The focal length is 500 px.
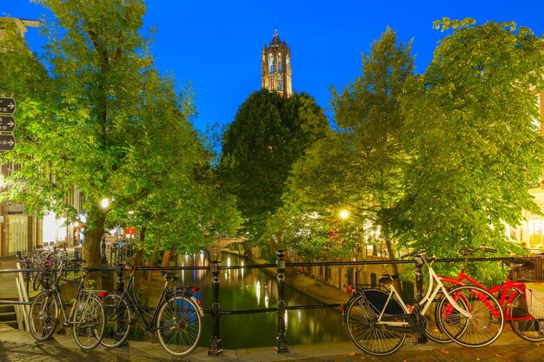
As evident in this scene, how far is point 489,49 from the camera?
34.1 ft

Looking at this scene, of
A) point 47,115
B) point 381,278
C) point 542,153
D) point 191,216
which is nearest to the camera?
point 381,278

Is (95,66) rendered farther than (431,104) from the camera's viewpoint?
Yes

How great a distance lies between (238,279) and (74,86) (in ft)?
117

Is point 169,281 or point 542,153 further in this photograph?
point 542,153

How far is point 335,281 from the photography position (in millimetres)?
36156

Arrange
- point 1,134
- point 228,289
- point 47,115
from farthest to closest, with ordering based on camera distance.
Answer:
point 228,289 → point 47,115 → point 1,134

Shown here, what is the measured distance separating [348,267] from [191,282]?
15773 mm

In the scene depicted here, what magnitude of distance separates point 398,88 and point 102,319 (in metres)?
15.3

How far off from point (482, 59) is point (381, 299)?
633 centimetres

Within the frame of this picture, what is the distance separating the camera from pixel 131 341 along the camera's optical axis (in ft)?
24.3

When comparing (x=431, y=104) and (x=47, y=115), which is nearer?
(x=431, y=104)

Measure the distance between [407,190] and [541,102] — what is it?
11.4m

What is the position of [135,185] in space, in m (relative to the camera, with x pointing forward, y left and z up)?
(14.53, 3.94, -0.13)

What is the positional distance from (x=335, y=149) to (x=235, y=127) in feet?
75.3

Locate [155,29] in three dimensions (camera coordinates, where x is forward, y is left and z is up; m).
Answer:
(15.66, 3.60, 4.72)

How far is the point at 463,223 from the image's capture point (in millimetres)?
10547

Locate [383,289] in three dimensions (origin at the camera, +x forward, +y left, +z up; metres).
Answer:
(6.73, -1.49, -1.45)

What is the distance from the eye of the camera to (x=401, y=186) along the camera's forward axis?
18266mm

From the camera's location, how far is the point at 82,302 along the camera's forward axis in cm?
727

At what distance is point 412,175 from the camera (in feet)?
39.8

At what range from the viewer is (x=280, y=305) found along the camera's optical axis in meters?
6.89

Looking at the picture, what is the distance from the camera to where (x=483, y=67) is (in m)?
10.9
